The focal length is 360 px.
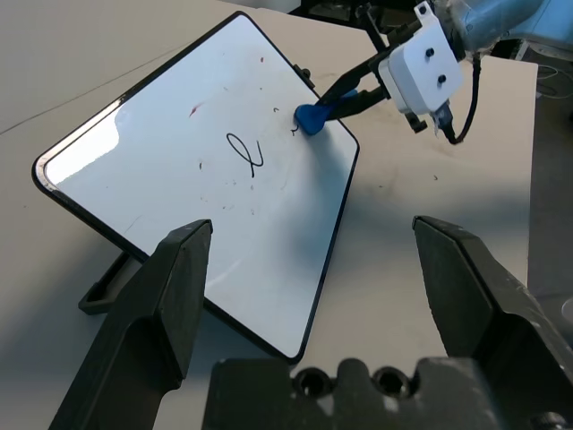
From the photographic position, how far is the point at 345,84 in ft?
0.668

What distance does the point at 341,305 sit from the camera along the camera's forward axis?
172 millimetres

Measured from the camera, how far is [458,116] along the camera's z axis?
0.997ft

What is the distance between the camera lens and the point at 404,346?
0.524 ft

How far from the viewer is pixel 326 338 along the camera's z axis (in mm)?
161

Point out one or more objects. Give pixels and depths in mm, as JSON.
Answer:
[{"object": "eraser", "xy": [312, 117], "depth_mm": 215}]

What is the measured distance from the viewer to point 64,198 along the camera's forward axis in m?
0.107

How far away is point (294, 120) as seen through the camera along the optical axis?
212 millimetres

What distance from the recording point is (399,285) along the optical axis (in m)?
0.182

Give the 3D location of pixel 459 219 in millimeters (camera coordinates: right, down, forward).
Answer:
(107, 1, 219)

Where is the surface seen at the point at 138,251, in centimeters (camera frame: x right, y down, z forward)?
(-5.0, 1.1, 11.8)
